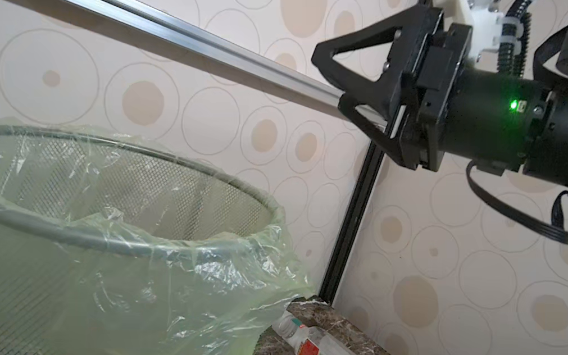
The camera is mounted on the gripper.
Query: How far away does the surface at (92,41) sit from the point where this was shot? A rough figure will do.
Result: Approx. 486 mm.
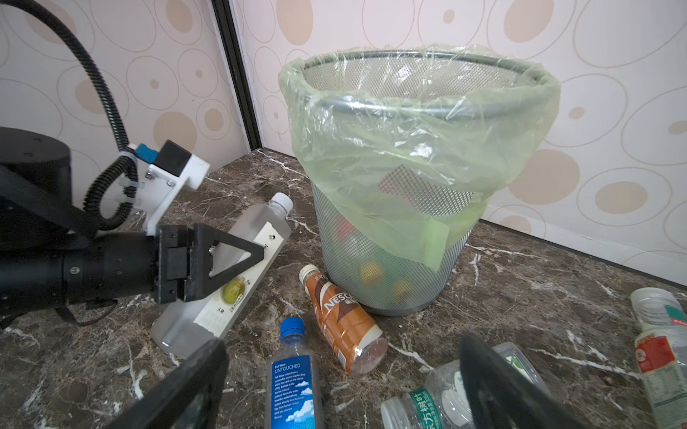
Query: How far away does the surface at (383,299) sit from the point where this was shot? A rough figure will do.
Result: Approx. 323 mm.
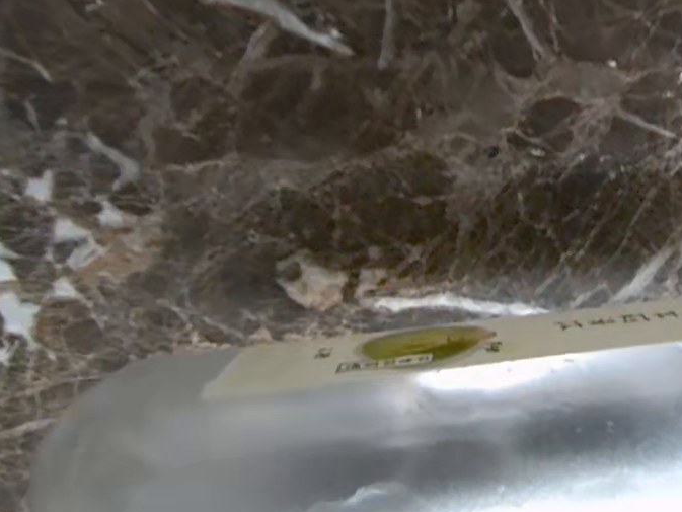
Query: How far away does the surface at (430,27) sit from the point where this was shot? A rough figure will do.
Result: Approx. 171 mm.
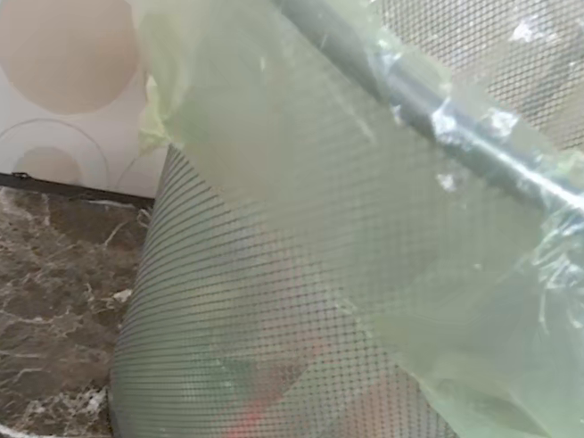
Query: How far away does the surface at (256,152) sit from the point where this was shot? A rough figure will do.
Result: Approx. 182 mm.
